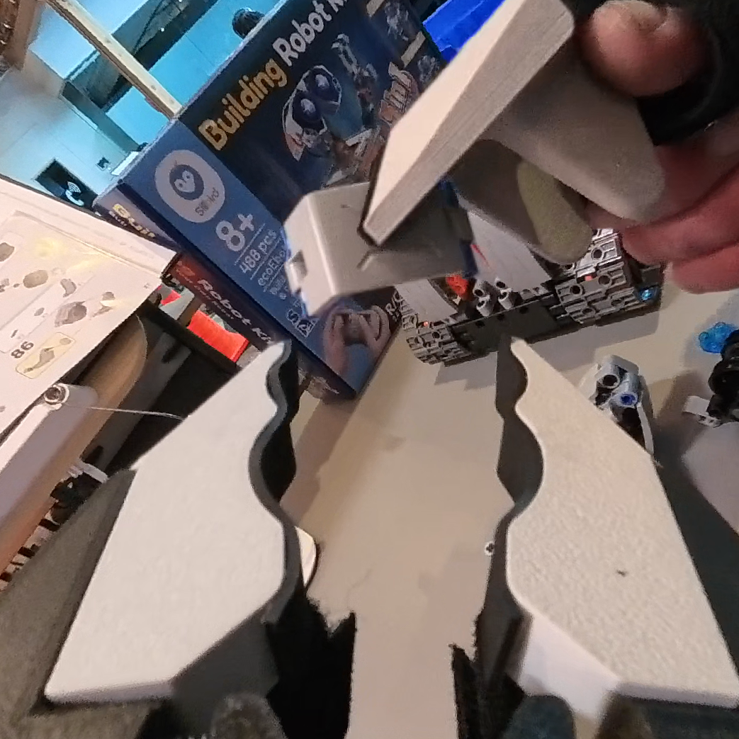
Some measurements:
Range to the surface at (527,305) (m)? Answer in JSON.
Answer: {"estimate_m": 0.318}
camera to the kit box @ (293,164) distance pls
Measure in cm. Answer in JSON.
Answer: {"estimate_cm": 43.8}
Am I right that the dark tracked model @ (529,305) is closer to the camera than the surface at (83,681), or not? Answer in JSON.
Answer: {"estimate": false}
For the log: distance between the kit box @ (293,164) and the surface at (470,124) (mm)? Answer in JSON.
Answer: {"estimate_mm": 337}
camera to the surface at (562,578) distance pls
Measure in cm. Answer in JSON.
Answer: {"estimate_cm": 7.1}
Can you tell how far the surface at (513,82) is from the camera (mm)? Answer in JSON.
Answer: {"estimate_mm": 125}
